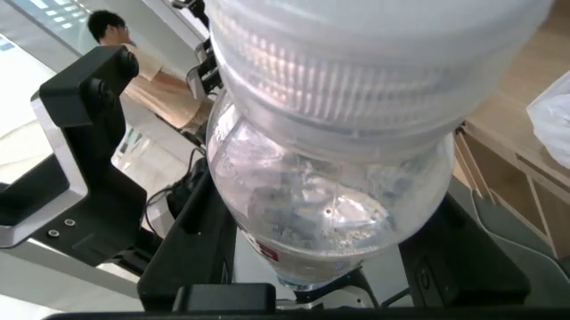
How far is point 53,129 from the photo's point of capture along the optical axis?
0.168 m

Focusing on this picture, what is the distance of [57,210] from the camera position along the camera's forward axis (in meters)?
0.208

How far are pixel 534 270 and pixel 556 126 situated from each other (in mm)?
815

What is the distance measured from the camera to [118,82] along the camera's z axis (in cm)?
19.1

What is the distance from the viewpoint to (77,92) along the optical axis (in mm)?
147

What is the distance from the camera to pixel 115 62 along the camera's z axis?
18.8 centimetres

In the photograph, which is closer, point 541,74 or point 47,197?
point 47,197

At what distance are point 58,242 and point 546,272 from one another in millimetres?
1334

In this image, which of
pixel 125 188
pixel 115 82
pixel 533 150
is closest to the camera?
pixel 115 82

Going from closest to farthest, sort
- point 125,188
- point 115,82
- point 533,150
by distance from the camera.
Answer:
point 115,82
point 125,188
point 533,150

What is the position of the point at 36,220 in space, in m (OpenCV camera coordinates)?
(-0.182, 0.045, 0.211)

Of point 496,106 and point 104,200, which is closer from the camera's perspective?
point 104,200

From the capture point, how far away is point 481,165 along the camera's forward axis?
40.25 inches

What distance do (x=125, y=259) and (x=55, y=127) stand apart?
13.9 centimetres

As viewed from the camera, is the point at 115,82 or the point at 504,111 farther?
the point at 504,111

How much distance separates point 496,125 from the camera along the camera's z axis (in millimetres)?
659

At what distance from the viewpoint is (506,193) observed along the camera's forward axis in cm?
109.3

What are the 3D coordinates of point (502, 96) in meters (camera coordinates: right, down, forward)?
(0.517, -0.149, 0.690)

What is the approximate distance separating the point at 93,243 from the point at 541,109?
668 millimetres

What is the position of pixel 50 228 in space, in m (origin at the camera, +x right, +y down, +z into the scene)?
(-0.178, 0.053, 0.219)

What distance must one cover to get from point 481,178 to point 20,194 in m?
1.238

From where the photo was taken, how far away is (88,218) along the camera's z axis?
22.2 centimetres

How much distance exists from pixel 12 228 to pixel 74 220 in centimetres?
4.2
